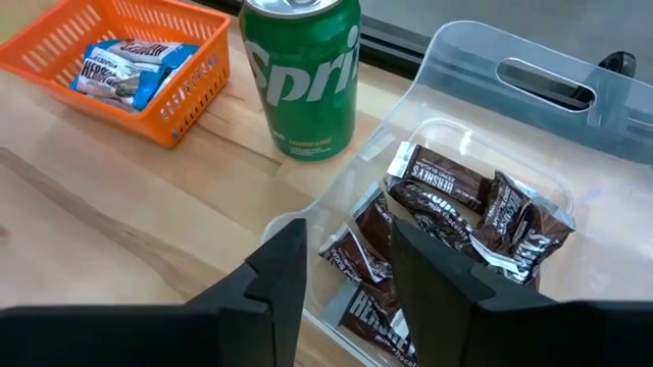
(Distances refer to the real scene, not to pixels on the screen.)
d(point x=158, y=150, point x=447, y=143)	22.9 centimetres.
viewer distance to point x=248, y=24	16.3 centimetres.
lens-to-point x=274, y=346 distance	6.3 centimetres.
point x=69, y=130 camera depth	28.2 centimetres.
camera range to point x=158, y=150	26.8 centimetres.
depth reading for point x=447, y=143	25.6 centimetres.
